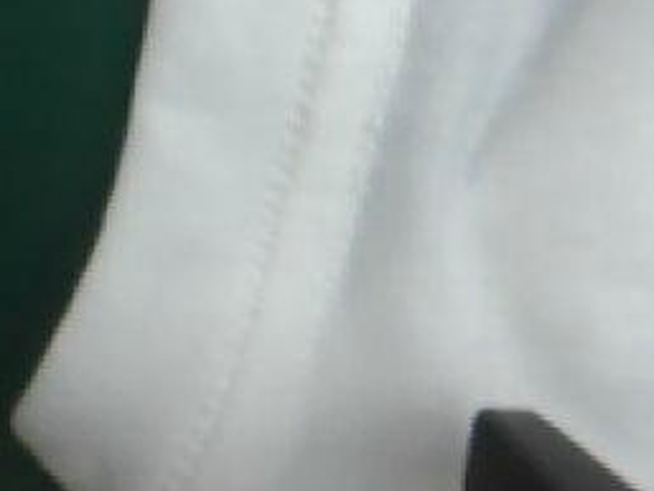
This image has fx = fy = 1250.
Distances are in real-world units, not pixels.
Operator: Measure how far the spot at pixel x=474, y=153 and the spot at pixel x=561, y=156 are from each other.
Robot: 8 mm
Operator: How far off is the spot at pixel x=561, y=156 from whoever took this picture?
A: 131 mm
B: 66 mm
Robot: A
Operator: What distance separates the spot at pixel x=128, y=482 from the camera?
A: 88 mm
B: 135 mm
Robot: B
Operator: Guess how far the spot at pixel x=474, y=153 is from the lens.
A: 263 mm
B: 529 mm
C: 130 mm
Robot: C
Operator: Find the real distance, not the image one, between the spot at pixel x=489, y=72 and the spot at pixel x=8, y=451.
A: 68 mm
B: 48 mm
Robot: A
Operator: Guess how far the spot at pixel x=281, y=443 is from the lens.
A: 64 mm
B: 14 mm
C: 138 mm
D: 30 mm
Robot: C
